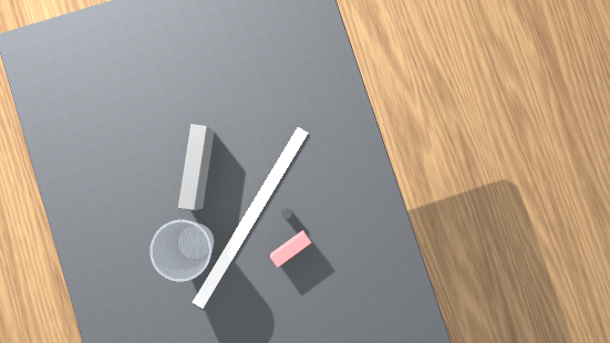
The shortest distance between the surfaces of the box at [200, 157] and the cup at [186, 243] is 0.015 metres.
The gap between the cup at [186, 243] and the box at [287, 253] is 0.078 metres.
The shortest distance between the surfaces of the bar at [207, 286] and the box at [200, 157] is 0.058 metres.
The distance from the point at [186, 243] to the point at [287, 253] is 0.150 metres.
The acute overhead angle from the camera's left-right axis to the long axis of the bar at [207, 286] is 59 degrees.
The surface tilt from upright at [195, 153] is 90 degrees.
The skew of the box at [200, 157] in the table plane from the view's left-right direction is 82 degrees.
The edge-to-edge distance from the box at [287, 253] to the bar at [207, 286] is 0.043 metres.
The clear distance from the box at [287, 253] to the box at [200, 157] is 0.118 metres.
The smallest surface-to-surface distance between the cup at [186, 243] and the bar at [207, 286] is 0.014 metres.
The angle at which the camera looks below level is 87 degrees.
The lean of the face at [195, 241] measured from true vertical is 90 degrees.
